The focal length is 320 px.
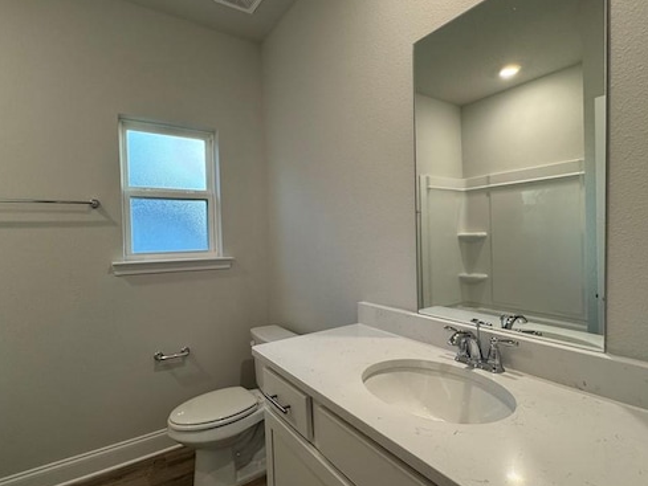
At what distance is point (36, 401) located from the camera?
1.67m

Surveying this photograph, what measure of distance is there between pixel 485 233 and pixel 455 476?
0.82 m

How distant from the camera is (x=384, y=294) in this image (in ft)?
4.67

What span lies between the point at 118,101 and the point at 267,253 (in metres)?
1.28

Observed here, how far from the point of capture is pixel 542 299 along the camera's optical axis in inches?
38.8

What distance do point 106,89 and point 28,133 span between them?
0.45m

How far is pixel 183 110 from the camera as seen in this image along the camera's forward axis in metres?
2.06

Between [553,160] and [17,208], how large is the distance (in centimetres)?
231

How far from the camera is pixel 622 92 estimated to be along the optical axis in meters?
0.76

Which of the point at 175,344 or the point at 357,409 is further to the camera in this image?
the point at 175,344

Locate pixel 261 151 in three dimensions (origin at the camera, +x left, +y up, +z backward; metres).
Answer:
(0.45, 0.66, -2.37)

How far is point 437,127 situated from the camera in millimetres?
1248

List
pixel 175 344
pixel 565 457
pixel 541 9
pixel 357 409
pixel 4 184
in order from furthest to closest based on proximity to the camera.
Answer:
pixel 175 344 → pixel 4 184 → pixel 541 9 → pixel 357 409 → pixel 565 457

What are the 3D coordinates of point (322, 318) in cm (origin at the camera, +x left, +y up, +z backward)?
(1, -43, -184)

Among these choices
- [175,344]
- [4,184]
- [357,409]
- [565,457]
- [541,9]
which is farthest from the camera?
[175,344]

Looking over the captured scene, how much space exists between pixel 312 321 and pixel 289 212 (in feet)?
2.32

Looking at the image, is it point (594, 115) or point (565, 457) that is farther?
point (594, 115)

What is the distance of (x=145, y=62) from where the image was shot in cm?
195

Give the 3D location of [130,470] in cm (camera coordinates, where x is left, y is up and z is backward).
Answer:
(109, -128, -181)

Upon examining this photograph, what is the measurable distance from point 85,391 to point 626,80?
8.38 feet

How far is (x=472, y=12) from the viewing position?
3.57ft

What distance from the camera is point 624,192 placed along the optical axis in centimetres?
77

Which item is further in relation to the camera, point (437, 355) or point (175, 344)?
point (175, 344)
